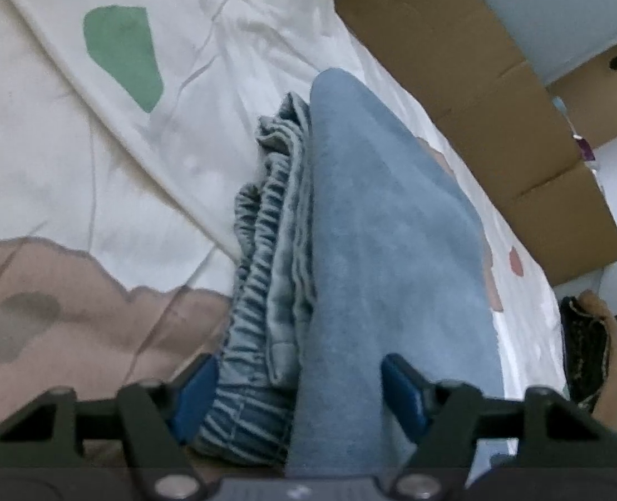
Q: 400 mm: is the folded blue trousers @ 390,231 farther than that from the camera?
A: no
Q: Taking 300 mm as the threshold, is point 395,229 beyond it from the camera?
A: no
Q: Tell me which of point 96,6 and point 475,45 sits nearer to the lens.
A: point 96,6
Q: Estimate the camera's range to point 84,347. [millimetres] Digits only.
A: 136
